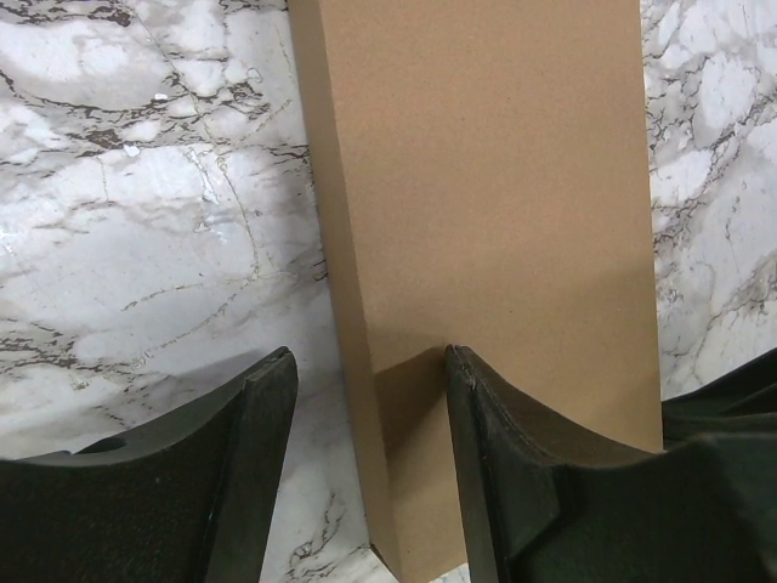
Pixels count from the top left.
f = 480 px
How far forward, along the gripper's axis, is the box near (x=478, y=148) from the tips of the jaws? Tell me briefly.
Approx. 5.1 centimetres.
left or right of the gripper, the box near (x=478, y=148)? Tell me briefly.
right
